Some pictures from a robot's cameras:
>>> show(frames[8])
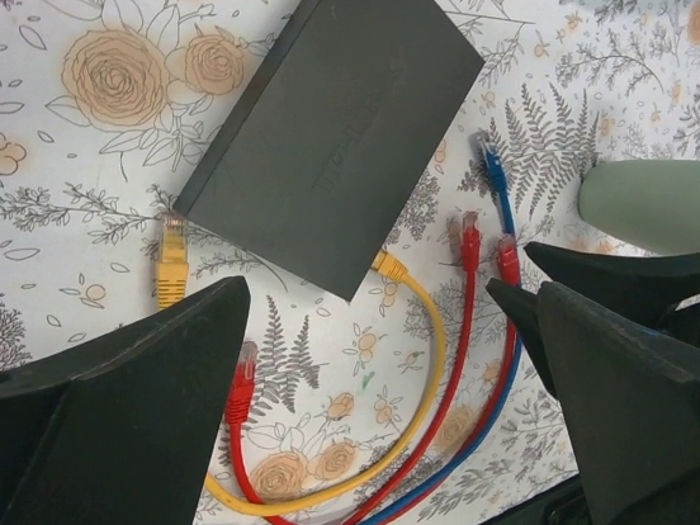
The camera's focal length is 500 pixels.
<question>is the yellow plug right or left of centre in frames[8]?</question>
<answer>left</answer>
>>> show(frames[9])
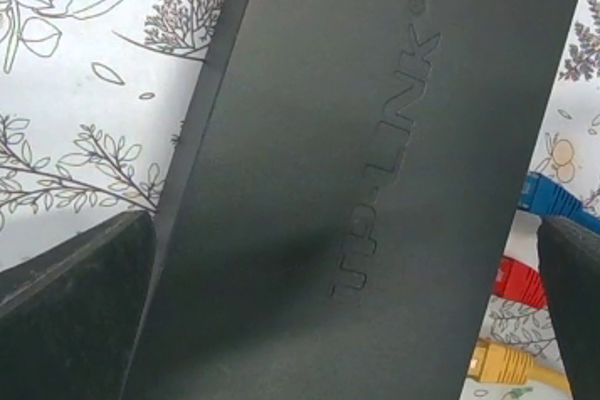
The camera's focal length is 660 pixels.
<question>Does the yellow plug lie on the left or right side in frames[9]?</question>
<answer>right</answer>
